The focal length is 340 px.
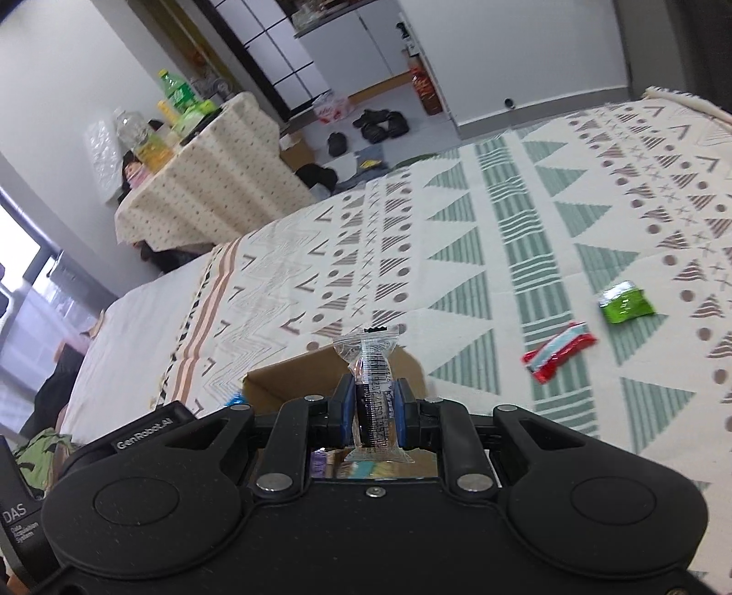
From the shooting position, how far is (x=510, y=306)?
1.107 feet

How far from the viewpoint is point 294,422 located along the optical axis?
0.081 meters

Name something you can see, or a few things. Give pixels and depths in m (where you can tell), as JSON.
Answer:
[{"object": "green packet", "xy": [626, 302], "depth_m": 0.250}, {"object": "red-and-white bag", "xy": [334, 108], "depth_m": 2.236}, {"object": "blanket", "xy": [458, 238], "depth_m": 0.438}, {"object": "clear wrapper", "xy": [371, 362]}, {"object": "dotted cloth", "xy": [206, 183], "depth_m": 0.776}, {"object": "red packet", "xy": [561, 350], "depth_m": 0.268}]

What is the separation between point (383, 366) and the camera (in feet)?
0.425

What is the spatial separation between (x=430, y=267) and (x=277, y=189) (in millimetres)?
653

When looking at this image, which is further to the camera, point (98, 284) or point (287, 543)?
point (98, 284)

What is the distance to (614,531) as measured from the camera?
3.5 cm

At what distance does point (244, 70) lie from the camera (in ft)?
8.291

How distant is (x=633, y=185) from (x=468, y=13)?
119.0cm

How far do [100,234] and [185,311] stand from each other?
3.694 ft

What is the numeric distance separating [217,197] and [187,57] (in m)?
2.772

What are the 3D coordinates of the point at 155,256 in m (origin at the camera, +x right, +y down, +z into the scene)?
(-0.975, -0.190, 1.279)

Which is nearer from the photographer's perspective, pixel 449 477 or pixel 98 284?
pixel 449 477

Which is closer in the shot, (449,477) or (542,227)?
(449,477)

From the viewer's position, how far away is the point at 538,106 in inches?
48.00

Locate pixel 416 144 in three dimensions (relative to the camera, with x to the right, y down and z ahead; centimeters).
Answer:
(20.3, -77.1, 156.9)

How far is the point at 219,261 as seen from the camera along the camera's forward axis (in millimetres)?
735

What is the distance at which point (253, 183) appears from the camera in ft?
2.756
